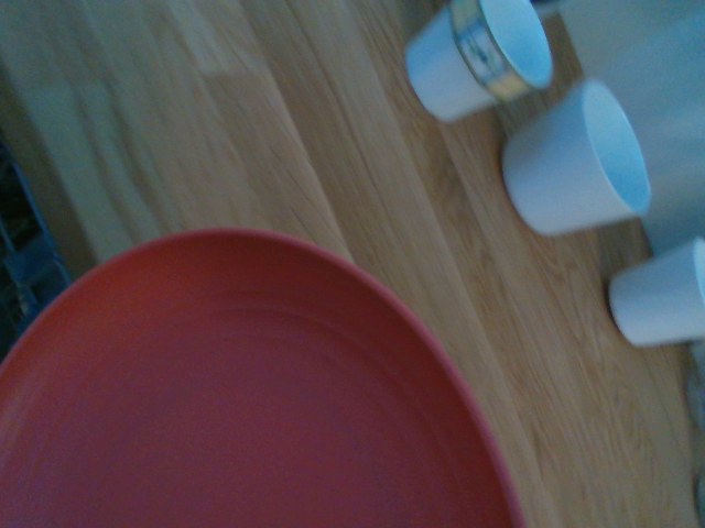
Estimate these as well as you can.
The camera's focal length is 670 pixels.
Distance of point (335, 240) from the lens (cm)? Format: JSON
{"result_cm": 36.8}

